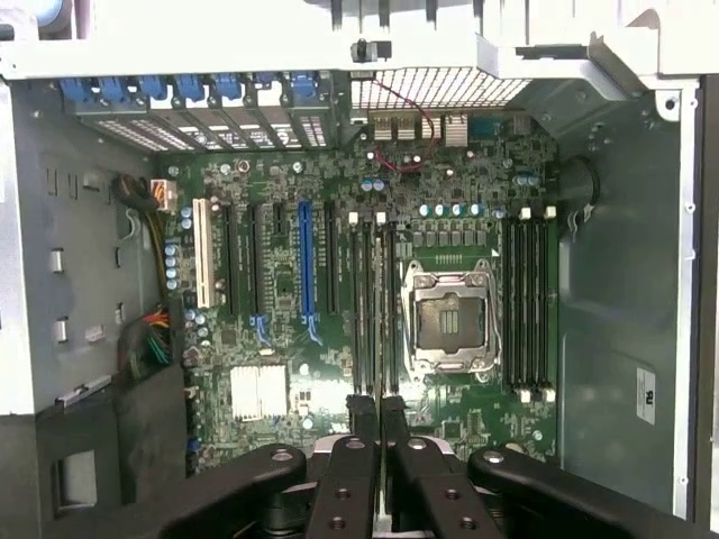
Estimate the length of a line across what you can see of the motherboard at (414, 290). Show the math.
Real size ≈ 31.6 cm
Edge pixels: (176, 299), (556, 285)
Size in the image = √((556 − 176)² + (299 − 285)²) = 380 px
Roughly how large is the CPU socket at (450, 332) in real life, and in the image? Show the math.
Real size ≈ 8.3 cm
Edge pixels: (448, 272), (452, 371)
Size in the image = √((452 − 448)² + (371 − 272)²) = 99 px
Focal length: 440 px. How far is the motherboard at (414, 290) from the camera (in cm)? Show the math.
Distance = focal length × real size ÷ size in the image = 440 × 31.6 ÷ 380 = 36.6 cm
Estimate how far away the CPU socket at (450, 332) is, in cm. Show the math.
Distance = focal length × real size ÷ size in the image = 440 × 8.3 ÷ 99 = 36.9 cm
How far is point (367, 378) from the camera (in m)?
0.371
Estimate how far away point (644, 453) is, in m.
0.260
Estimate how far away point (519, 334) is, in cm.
37.0
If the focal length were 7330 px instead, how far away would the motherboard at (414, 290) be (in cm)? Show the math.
Distance = focal length × real size ÷ size in the image = 7330 × 31.6 ÷ 380 = 609.5 cm
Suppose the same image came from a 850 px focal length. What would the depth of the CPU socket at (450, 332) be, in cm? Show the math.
Distance = focal length × real size ÷ size in the image = 850 × 8.3 ÷ 99 = 71.3 cm
